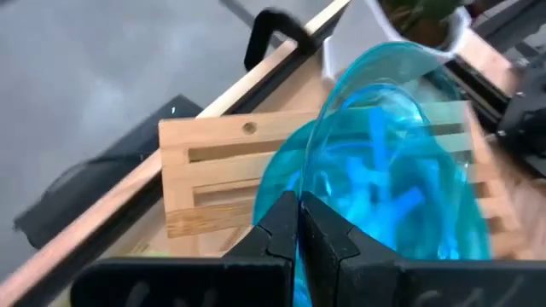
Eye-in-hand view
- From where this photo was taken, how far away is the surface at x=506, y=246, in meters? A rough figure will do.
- around 0.18 m
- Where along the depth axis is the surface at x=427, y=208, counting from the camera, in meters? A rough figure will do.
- around 0.16 m
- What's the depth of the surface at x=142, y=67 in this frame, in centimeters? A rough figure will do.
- around 123 cm
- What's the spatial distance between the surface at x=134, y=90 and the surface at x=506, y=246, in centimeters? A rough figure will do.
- around 131 cm
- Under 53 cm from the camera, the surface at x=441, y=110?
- yep
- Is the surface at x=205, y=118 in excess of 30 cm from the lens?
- nope
